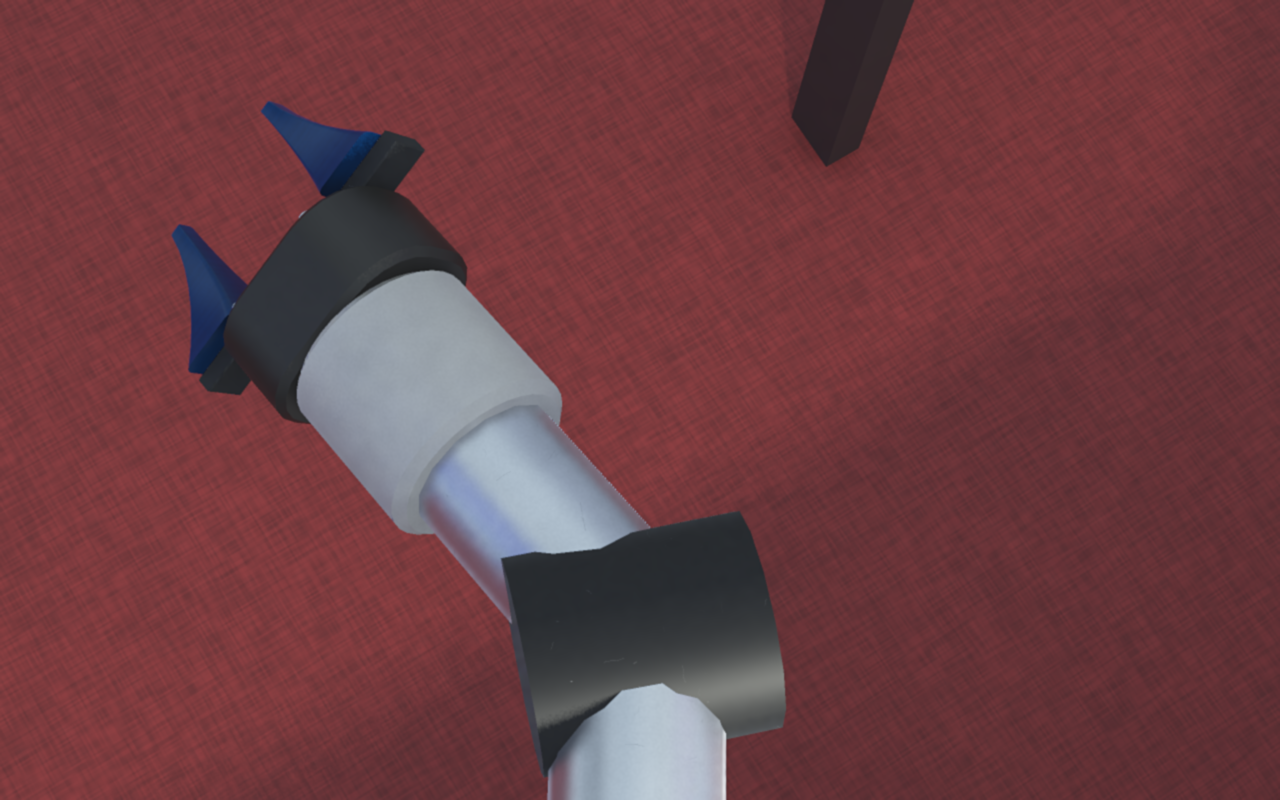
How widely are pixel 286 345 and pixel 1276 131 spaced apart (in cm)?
133.4

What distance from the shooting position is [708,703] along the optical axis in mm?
565

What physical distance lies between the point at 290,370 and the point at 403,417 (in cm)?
4.5

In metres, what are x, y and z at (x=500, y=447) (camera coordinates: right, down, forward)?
(-0.038, 0.013, 0.593)

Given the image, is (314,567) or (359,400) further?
(314,567)

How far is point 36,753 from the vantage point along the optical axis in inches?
62.24

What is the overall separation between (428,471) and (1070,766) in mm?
1120

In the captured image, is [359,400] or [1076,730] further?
[1076,730]

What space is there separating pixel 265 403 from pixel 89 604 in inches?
7.81

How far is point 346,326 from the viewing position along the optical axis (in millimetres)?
608

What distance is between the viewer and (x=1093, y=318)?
1.727m

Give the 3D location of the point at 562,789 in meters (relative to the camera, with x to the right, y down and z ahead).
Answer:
(-0.020, 0.099, 0.558)

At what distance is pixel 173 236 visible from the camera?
674 mm

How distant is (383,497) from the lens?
605 millimetres

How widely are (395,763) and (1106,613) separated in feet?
1.787

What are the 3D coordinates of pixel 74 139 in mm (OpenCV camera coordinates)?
(-445, -205, 1723)

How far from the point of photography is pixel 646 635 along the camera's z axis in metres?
0.558

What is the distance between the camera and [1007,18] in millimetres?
1801

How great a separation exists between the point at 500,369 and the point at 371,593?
105.2 cm

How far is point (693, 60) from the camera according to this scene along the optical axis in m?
1.773

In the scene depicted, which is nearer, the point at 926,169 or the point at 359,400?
the point at 359,400

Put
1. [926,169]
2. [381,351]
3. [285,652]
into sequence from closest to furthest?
[381,351] → [285,652] → [926,169]

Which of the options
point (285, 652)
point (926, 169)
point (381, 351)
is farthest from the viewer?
point (926, 169)
